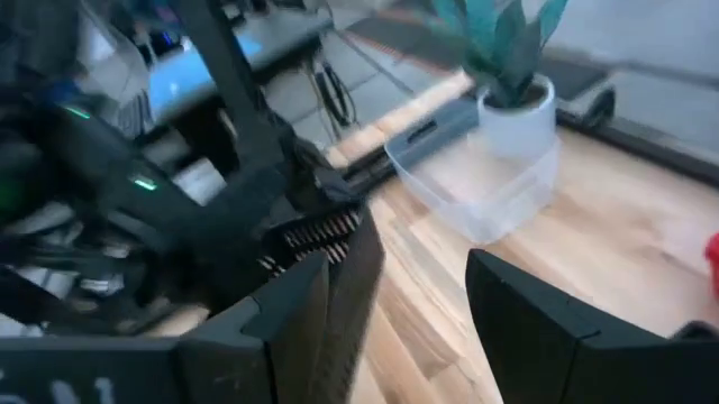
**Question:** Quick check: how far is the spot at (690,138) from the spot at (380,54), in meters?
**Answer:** 2.649 meters

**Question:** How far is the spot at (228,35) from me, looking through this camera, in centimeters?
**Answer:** 42.9 centimeters

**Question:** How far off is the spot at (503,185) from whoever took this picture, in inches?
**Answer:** 19.8 inches

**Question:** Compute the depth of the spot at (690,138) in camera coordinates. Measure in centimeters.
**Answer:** 43.8 centimeters

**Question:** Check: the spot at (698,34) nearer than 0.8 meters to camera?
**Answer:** No

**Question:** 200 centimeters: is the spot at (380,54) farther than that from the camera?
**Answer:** Yes

